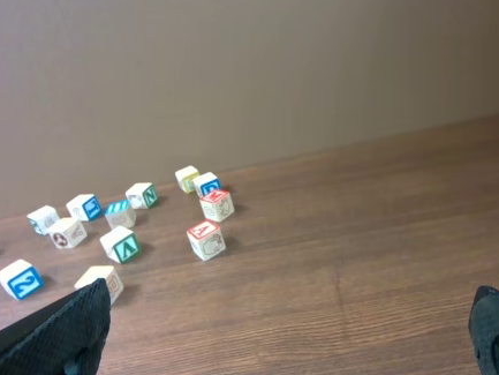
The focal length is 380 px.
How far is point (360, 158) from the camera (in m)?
0.59
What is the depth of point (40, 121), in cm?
57.6
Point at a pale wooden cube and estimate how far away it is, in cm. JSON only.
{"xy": [218, 208], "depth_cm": 49.4}
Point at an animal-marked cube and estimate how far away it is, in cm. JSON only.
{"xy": [205, 234], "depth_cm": 42.2}
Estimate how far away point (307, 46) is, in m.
0.57
